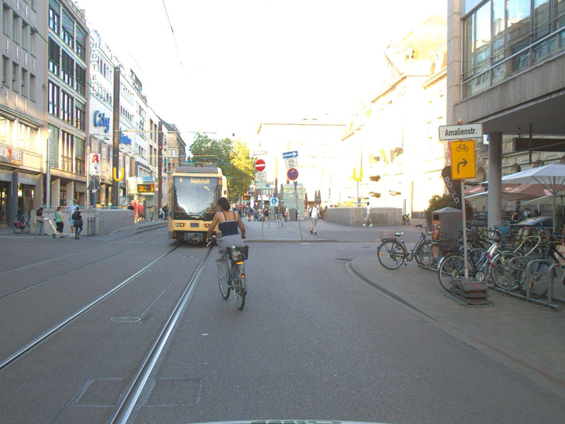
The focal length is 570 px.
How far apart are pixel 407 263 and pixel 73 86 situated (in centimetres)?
4583

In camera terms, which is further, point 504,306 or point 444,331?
point 504,306

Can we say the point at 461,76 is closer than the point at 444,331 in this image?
No

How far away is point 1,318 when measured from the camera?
7.85 m

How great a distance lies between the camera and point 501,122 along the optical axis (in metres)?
16.6

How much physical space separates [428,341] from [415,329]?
76 centimetres

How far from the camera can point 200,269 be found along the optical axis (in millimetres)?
15245

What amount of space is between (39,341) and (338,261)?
1207cm

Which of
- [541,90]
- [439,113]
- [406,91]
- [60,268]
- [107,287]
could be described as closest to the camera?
[107,287]

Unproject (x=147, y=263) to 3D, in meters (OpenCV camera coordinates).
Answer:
(-3.96, 1.43, 16.55)

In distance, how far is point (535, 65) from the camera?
13.9 meters

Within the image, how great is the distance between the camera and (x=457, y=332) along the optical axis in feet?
25.2

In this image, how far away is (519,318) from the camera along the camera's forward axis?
8524 mm

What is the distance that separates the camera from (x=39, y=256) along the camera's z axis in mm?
18501

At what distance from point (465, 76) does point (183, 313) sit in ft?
44.0

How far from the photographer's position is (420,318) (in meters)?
8.60

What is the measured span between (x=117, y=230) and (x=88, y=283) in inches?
1011

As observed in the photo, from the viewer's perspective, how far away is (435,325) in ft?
26.7

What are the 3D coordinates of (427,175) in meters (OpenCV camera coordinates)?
(18.50, -4.41, 73.49)

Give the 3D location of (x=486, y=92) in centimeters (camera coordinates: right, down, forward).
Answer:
(573, -321, 1620)

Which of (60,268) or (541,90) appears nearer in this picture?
(541,90)

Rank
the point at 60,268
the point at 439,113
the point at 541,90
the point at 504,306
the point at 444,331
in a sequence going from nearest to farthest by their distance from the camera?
1. the point at 444,331
2. the point at 504,306
3. the point at 541,90
4. the point at 60,268
5. the point at 439,113

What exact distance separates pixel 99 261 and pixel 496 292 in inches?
448
